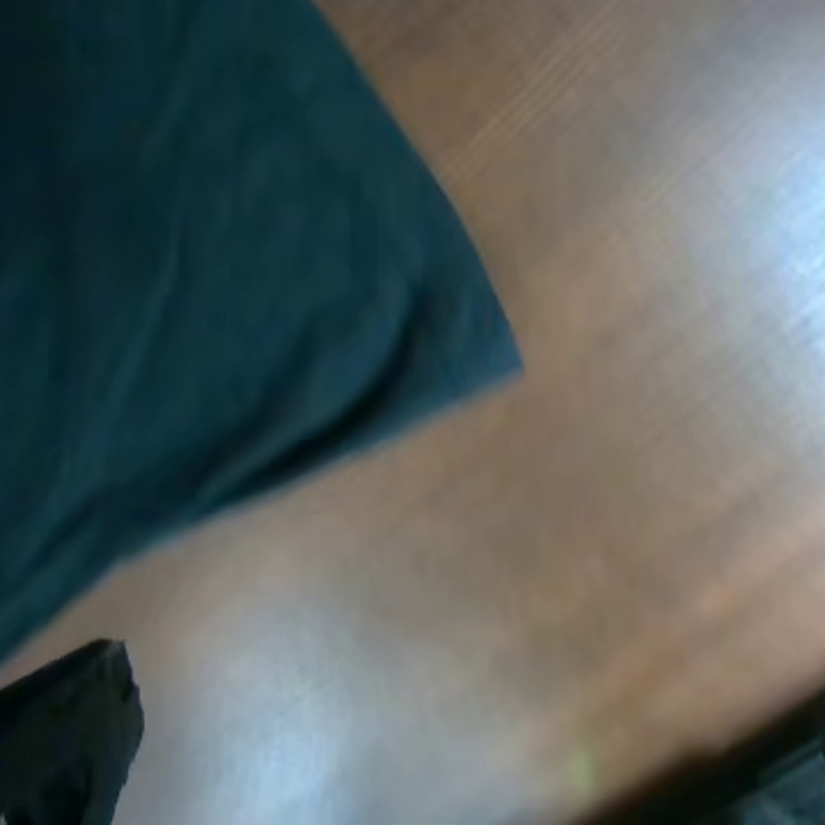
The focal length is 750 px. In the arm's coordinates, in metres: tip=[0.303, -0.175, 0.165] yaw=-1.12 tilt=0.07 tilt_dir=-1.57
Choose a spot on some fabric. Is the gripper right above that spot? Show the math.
Fabric: pixel (124, 294)
Where the gripper would land: (454, 281)
Error right in the picture ≈ -0.111 m
Error up in the picture ≈ -0.003 m
Picture right, in the arm's axes = (cos(yaw), sin(yaw)) = (cos(-1.12), sin(-1.12)) = (0.436, -0.900)
Picture up, in the arm's axes = (-sin(yaw), cos(yaw)) = (0.900, 0.436)
Move = error right × picture right + error up × picture up = -0.111 × (0.436, -0.900) + (-0.003) × (0.900, 0.436) = (-0.051, 0.099) m
New position = tip + move = (0.303, -0.175) + (-0.051, 0.099) = (0.252, -0.076) m
Length of the move = √((-0.051)² + 0.099²) = 0.111 m
Lined up (within 0.02 m)? 0.111 ≥ 0.02, so no
